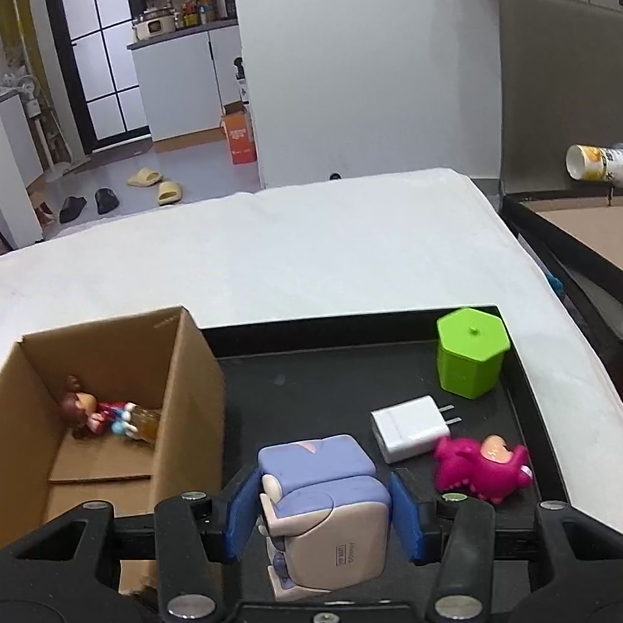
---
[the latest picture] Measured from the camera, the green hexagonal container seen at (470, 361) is 30.3 cm away.
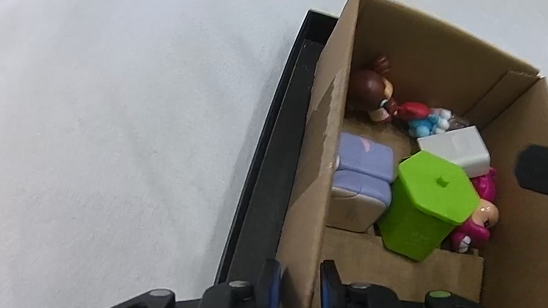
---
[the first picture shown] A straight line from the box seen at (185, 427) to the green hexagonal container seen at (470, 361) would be 19.1 cm long.
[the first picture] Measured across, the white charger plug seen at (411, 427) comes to 4.8 cm.
